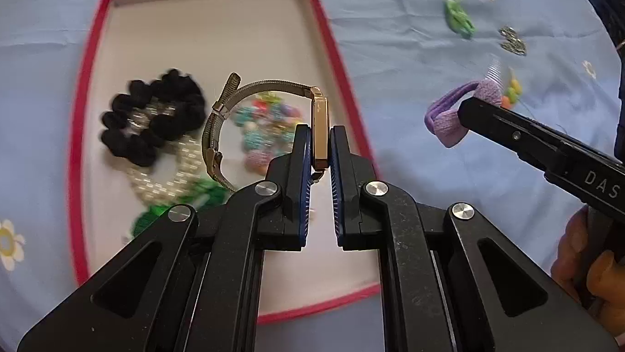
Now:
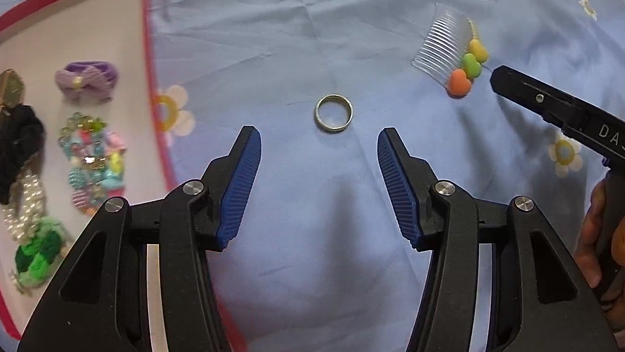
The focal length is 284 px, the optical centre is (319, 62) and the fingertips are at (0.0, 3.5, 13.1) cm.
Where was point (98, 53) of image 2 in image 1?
[262, 42]
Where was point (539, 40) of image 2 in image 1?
[551, 87]
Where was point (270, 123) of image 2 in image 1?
[403, 115]
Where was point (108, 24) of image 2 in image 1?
[269, 21]
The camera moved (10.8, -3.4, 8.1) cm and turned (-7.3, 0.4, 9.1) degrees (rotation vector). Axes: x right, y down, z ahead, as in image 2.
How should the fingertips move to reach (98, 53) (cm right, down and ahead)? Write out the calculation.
Match in image 1: (262, 42)
Lens distortion: too large to triangulate
Depth ≈ 16.4 cm
Right of the camera ≈ -16.5 cm
Down from the camera ≈ -0.7 cm
From the fingertips = (right, down, depth) - fingertips = (-16.5, -0.7, 16.4) - (0.0, 3.5, 13.1) = (-16.5, -4.2, 3.3) cm
Is that point where the fingertips would close? no
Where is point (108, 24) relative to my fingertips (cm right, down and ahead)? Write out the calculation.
Match in image 1: (269, 21)
Lens distortion: too large to triangulate
Depth ≈ 17.6 cm
Right of the camera ≈ -16.6 cm
Down from the camera ≈ -3.0 cm
From the fingertips = (right, down, depth) - fingertips = (-16.6, -3.0, 17.6) - (0.0, 3.5, 13.1) = (-16.6, -6.5, 4.5) cm
Is that point where the fingertips would close? no
